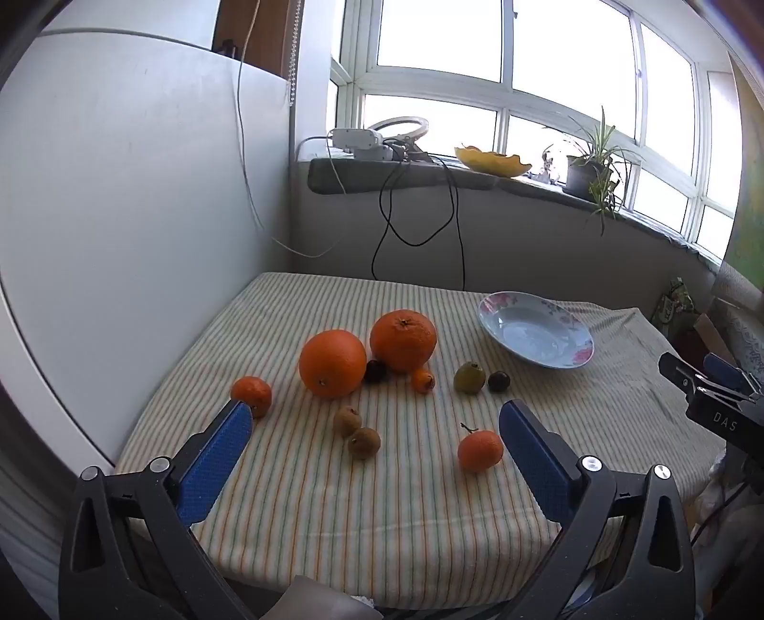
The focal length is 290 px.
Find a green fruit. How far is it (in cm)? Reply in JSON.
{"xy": [471, 377], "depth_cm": 28.7}
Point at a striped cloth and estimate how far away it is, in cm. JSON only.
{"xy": [401, 530], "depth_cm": 17.0}
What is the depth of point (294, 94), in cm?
50.3
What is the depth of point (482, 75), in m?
0.962
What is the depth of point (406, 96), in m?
1.074
